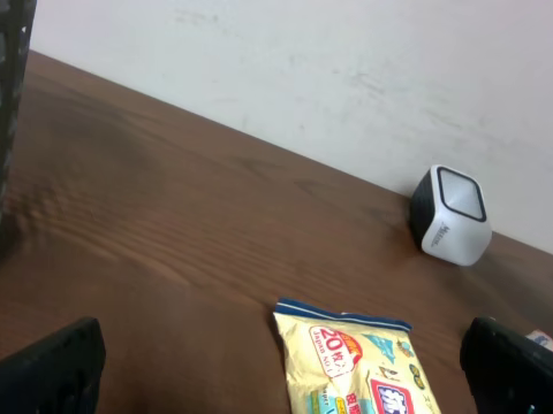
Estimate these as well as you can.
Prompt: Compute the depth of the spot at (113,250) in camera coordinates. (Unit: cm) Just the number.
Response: 31.5

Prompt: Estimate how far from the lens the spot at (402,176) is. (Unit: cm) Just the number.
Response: 62.2

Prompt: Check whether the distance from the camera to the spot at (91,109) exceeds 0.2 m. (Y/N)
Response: Y.

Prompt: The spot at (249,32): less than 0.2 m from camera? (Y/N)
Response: N.

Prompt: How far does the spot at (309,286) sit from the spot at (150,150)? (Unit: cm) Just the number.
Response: 25.8

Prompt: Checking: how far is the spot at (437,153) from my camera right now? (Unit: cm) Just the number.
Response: 59.9

